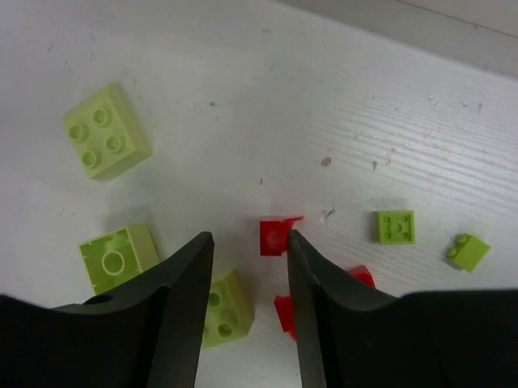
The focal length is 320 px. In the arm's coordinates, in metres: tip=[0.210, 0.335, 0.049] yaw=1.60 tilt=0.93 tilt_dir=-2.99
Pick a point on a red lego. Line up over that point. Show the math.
Red lego: at (273, 228)
Where the gripper would land: (259, 233)
Error right in the image ≈ 0.011 m
Error up in the image ≈ 0.004 m
Image right, in the arm's axes = (cos(yaw), sin(yaw)) = (cos(1.60), sin(1.60)) = (-0.029, 1.000)
Image up, in the arm's axes = (-sin(yaw), cos(yaw)) = (-1.000, -0.029)
Move = error right × image right + error up × image up = 0.011 × (-0.029, 1.000) + 0.004 × (-1.000, -0.029) = (-0.004, 0.011) m
Target = tip + move = (0.210, 0.335) + (-0.004, 0.011) = (0.206, 0.346) m
Length of the move = √((-0.004)² + 0.011²) = 0.012 m
Lined up to begin with (within 0.02 m)? 0.012 < 0.02, so yes
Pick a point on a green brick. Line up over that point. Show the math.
Green brick: at (229, 318)
Where the gripper would land: (259, 233)
Error right in the image ≈ -0.012 m
Error up in the image ≈ -0.042 m
Image right, in the arm's axes = (cos(yaw), sin(yaw)) = (cos(1.60), sin(1.60)) = (-0.029, 1.000)
Image up, in the arm's axes = (-sin(yaw), cos(yaw)) = (-1.000, -0.029)
Move = error right × image right + error up × image up = -0.012 × (-0.029, 1.000) + (-0.042) × (-1.000, -0.029) = (0.042, -0.011) m
Target = tip + move = (0.210, 0.335) + (0.042, -0.011) = (0.252, 0.324) m
Length of the move = √(0.042² + (-0.011)²) = 0.043 m
Lined up to begin with (within 0.02 m)? 0.043 ≥ 0.02, so no
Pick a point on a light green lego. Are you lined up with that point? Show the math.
Light green lego: at (107, 137)
Where the gripper would land: (259, 233)
Error right in the image ≈ -0.075 m
Error up in the image ≈ 0.050 m
Image right, in the arm's axes = (cos(yaw), sin(yaw)) = (cos(1.60), sin(1.60)) = (-0.029, 1.000)
Image up, in the arm's axes = (-sin(yaw), cos(yaw)) = (-1.000, -0.029)
Move = error right × image right + error up × image up = -0.075 × (-0.029, 1.000) + 0.050 × (-1.000, -0.029) = (-0.048, -0.076) m
Target = tip + move = (0.210, 0.335) + (-0.048, -0.076) = (0.162, 0.259) m
Length of the move = √((-0.048)² + (-0.076)²) = 0.090 m
Lined up (within 0.02 m)? 0.090 ≥ 0.02, so no
